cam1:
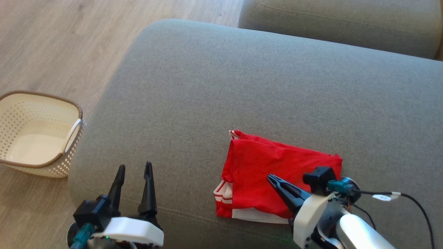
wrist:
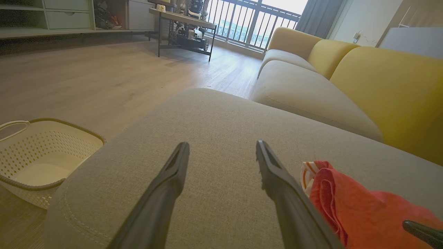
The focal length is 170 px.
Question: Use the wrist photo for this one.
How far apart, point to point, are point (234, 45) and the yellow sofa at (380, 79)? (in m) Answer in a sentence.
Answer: The vector from point (234, 45) to the yellow sofa at (380, 79) has a length of 3.30 metres.

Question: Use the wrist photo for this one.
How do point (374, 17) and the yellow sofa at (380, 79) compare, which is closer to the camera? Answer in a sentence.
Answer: Of point (374, 17) and the yellow sofa at (380, 79), the one in front from the camera's view is the yellow sofa at (380, 79).

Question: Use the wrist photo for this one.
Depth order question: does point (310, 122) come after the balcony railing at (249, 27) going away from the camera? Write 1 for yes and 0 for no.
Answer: 0

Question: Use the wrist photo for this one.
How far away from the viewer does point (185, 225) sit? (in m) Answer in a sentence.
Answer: The photo places point (185, 225) at a depth of 0.20 metres.

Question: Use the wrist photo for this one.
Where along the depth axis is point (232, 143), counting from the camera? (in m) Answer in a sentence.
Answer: Relative to the camera, point (232, 143) sits at a depth of 0.32 metres.

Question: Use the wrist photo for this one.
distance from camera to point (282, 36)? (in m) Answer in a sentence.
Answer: The distance between the lens and point (282, 36) is 2.63 metres.

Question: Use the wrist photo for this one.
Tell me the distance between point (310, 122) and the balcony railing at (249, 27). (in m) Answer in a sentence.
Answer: Point (310, 122) and the balcony railing at (249, 27) sit about 3.85 metres from each other.

